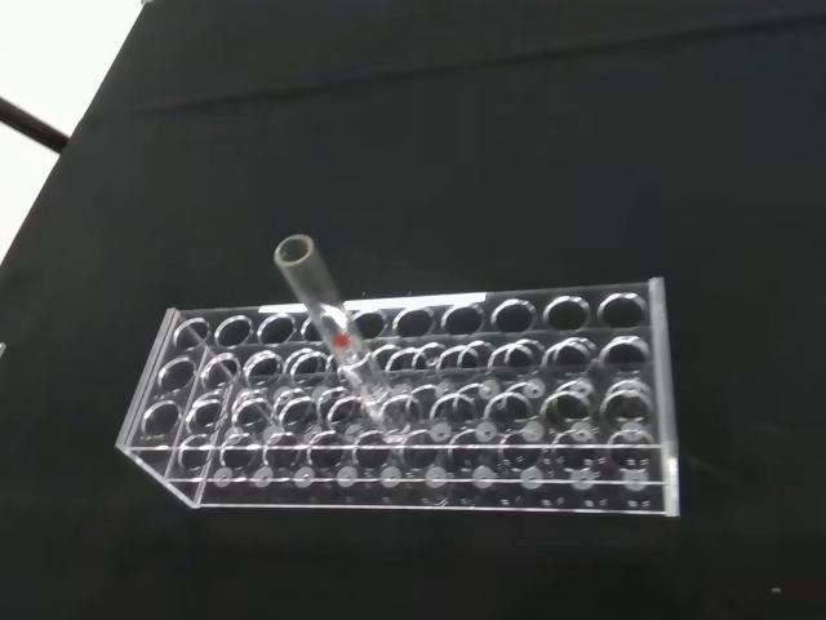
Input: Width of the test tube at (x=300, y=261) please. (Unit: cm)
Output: 1.5 cm.
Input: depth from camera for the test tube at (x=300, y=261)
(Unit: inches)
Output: 11.6 in.
